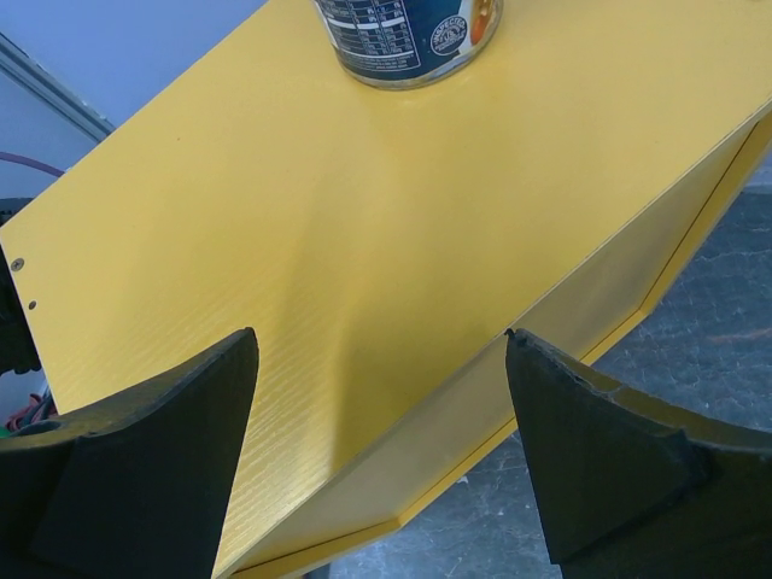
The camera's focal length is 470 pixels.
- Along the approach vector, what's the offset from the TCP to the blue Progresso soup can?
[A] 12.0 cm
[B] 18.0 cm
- [A] 12.0 cm
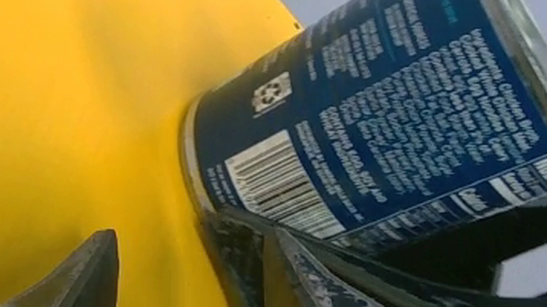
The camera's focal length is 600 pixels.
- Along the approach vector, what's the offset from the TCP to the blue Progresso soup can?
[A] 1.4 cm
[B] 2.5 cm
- [B] 2.5 cm
